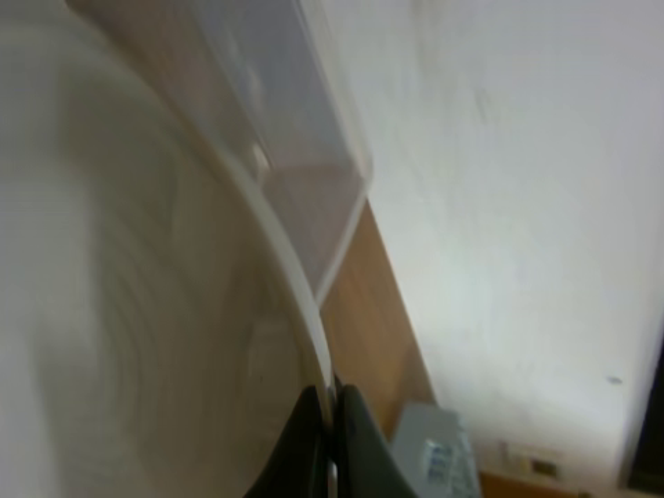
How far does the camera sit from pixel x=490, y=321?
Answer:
75 cm.
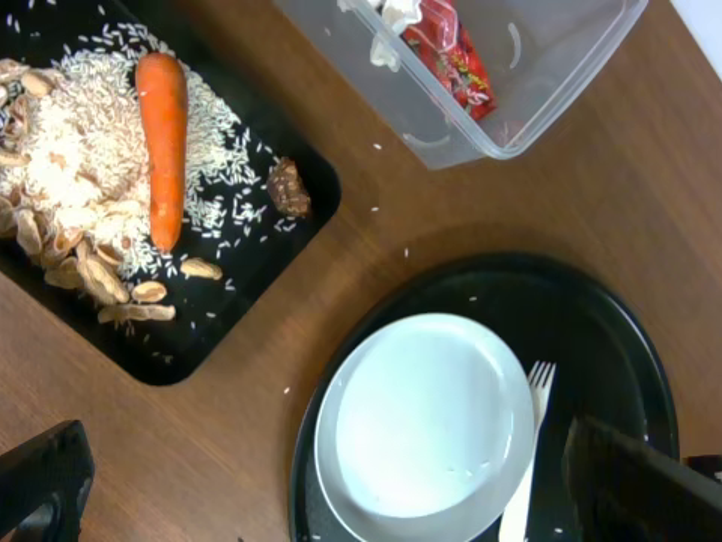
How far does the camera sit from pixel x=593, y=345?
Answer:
45 cm.
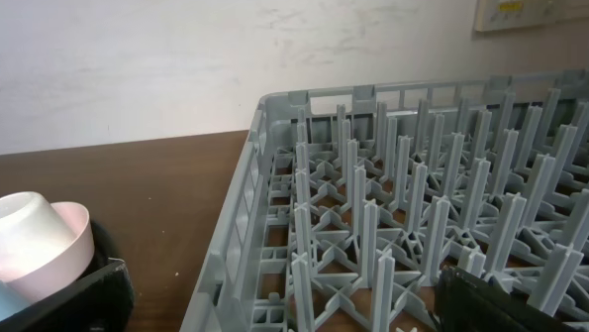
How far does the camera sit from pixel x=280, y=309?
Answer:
25 cm.
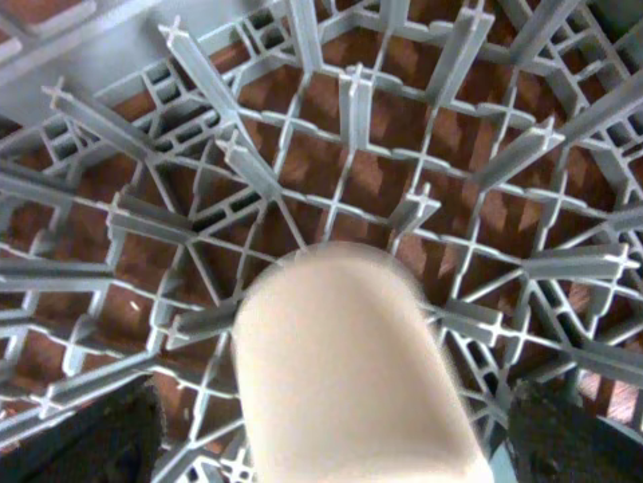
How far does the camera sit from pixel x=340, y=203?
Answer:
25 cm.
